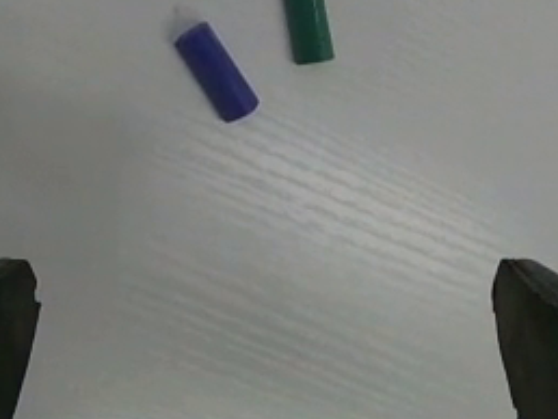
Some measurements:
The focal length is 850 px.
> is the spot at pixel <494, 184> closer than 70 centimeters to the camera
Yes
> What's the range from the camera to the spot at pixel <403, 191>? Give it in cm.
29.1
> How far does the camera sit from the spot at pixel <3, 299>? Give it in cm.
13.7
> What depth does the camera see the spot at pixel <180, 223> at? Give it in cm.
26.5
